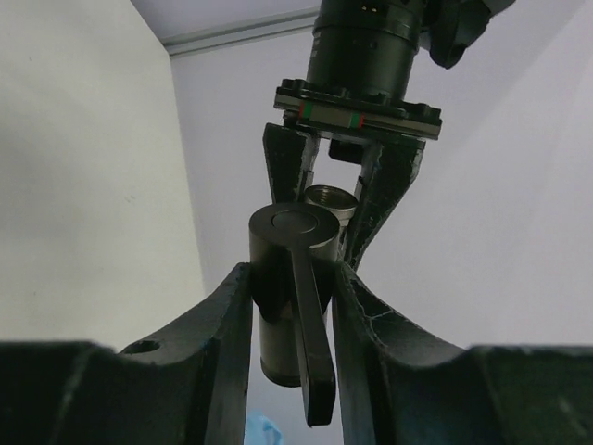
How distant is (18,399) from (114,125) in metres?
0.508

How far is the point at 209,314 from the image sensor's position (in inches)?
3.68

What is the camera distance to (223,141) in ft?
2.527

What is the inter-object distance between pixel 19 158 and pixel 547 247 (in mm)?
789

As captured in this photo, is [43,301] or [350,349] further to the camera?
[43,301]

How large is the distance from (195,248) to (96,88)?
1.063 ft

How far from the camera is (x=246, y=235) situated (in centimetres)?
75.1

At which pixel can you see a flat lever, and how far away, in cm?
(312,324), 9.8 cm

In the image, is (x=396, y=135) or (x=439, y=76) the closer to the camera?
(x=396, y=135)

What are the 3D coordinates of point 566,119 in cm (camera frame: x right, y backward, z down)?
(50.4, -74.1, -19.3)

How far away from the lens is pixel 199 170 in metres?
0.766

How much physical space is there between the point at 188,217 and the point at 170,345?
65.5cm

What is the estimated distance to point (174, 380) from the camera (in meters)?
0.048

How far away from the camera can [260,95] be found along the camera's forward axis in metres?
0.776

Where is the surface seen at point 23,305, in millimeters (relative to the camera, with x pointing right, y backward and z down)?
(-195, -284, 59)

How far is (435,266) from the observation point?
0.726 m

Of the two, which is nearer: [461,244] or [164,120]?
[164,120]

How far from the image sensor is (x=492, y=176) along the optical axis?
29.01 inches
